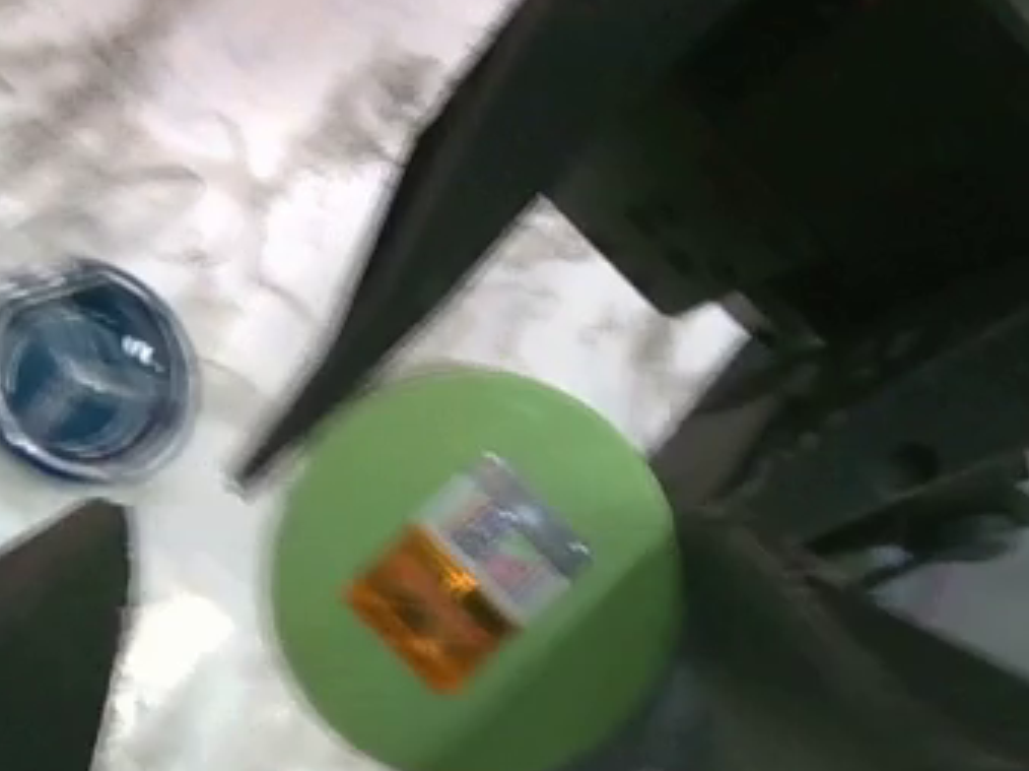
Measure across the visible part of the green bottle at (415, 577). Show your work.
Real size ~ 4.8 cm
Edges: (272, 577), (677, 577)
Apparent size = 677 - 272 = 405 px
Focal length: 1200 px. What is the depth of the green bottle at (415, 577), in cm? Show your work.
Depth = focal length * real size / apparent size = 1200 * 4.8 / 405 = 14.2 cm
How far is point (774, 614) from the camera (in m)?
0.12
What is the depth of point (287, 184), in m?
0.47
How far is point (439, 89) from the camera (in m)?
0.54
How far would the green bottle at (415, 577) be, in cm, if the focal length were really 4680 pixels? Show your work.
Depth = focal length * real size / apparent size = 4680 * 4.8 / 405 = 55.5 cm
